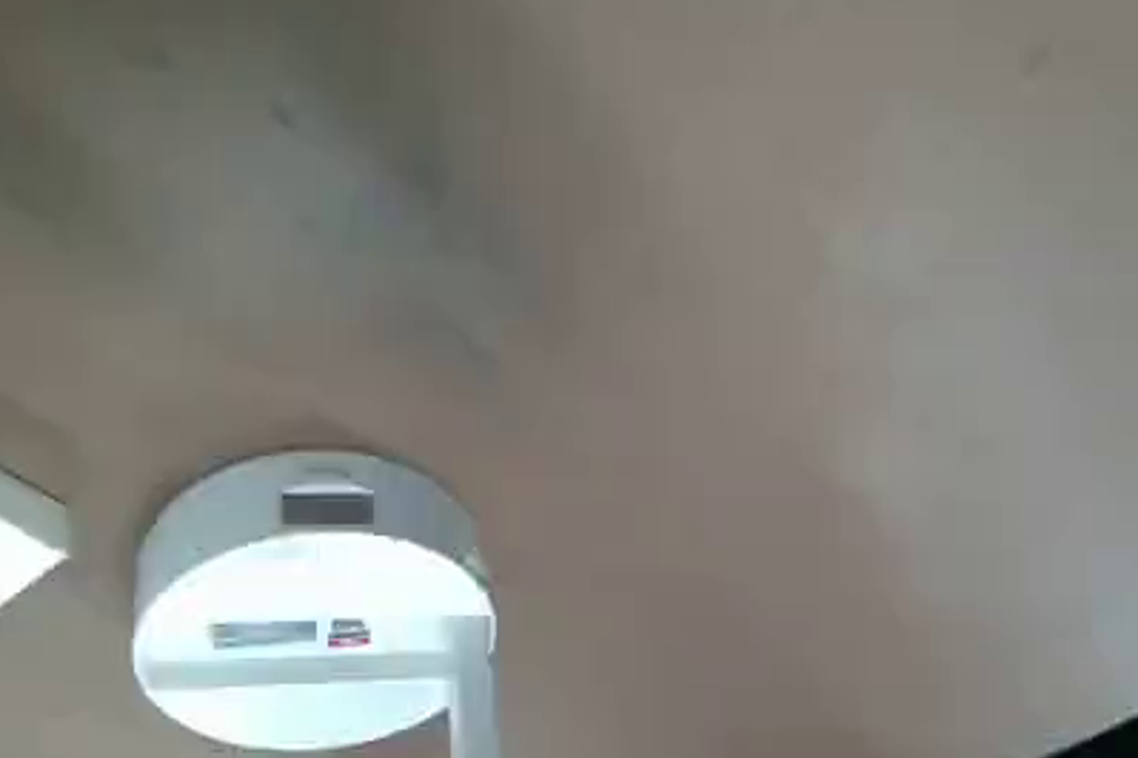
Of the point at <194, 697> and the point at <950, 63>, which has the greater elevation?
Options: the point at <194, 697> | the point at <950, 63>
the point at <194, 697>
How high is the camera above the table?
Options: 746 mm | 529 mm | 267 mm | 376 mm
267 mm
